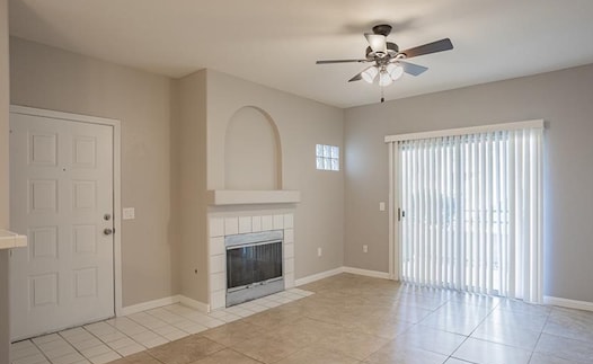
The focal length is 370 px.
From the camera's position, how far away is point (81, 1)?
2.74m

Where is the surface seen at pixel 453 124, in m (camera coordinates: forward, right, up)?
(4.97, 2.13, 0.77)

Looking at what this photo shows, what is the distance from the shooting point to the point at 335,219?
6049 millimetres

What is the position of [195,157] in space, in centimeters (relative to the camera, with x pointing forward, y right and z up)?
(438, -117, 29)

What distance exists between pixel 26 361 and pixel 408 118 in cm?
508

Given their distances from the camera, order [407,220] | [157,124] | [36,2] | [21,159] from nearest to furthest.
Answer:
[36,2], [21,159], [157,124], [407,220]

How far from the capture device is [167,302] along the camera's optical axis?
4.46 metres

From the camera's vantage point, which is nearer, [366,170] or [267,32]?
[267,32]

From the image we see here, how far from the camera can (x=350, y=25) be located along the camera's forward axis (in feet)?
10.1

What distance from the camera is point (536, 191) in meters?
4.25

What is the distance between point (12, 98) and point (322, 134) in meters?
3.81

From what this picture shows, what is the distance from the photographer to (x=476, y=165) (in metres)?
4.72

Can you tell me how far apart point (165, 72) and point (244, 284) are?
2683 mm

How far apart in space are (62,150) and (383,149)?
415cm

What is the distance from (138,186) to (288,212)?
1.95 metres

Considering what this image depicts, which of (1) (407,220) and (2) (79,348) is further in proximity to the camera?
(1) (407,220)

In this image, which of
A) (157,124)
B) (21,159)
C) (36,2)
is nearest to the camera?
(36,2)

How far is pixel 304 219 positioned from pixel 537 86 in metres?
3.41

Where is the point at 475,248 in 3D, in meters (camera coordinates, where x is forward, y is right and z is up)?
(4.72, 2.30, -0.86)

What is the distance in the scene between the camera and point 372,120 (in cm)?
585

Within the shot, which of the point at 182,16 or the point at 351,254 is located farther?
the point at 351,254

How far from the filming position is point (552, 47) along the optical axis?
11.7 ft

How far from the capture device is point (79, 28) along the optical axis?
320 centimetres
